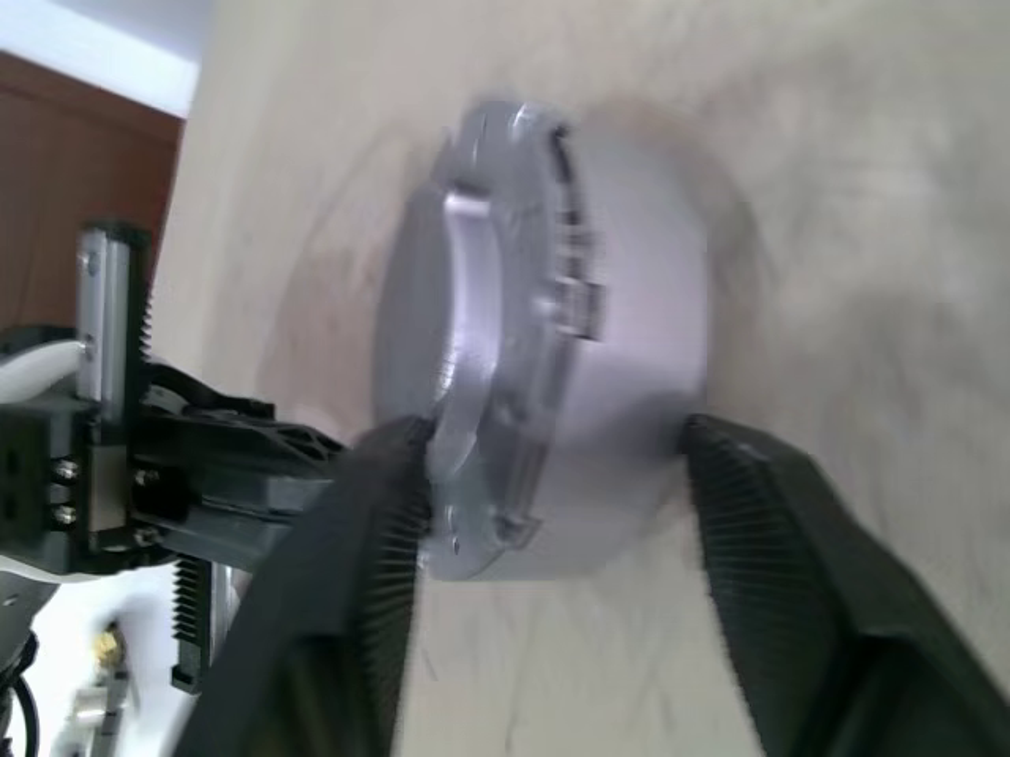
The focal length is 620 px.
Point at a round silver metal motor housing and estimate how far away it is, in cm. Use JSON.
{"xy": [545, 306], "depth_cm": 9.4}
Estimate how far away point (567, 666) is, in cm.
13.1
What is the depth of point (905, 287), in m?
0.091
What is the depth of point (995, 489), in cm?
7.9
